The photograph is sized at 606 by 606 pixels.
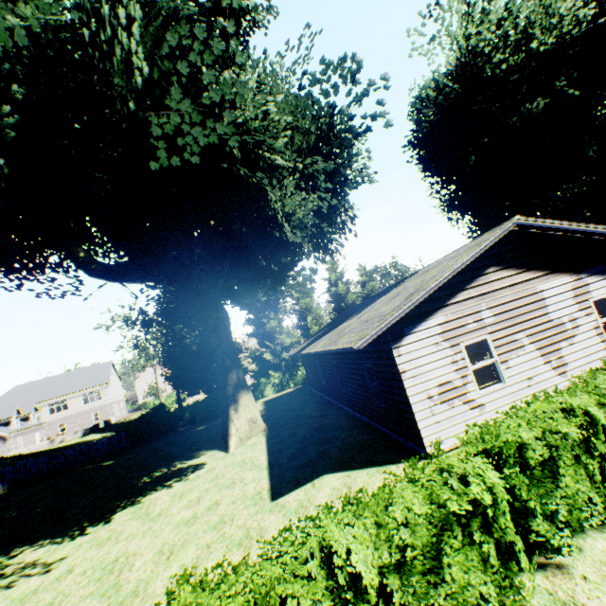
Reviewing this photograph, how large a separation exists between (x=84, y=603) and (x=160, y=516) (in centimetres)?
339

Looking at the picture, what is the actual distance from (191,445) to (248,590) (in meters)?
18.8

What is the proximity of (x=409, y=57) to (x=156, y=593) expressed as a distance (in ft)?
88.3

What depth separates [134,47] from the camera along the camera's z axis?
19.6 ft

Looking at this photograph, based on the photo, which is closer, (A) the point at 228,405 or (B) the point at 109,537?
(B) the point at 109,537

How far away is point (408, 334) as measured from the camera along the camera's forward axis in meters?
8.94

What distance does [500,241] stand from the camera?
9969 millimetres

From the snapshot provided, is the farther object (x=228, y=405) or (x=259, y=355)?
(x=259, y=355)

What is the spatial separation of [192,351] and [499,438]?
35.4m

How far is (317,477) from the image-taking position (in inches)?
368

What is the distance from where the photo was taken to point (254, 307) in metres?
23.8

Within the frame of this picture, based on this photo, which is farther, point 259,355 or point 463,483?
point 259,355

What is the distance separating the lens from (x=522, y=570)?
172 inches

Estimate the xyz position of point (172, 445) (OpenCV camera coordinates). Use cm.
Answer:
(-919, 1006, 2139)

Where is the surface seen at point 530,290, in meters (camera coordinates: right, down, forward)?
(7.36, -0.41, 9.80)

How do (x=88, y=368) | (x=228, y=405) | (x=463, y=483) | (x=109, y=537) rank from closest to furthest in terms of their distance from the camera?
(x=463, y=483) < (x=109, y=537) < (x=228, y=405) < (x=88, y=368)

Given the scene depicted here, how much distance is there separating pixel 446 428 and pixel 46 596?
36.3 ft

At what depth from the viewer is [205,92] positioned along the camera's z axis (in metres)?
9.24

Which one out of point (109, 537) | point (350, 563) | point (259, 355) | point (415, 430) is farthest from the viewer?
point (259, 355)

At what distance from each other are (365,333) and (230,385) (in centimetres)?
1090

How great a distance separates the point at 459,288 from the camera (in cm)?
945

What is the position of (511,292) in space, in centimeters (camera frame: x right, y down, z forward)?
(668, -35, 969)

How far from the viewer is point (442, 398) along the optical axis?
873 cm
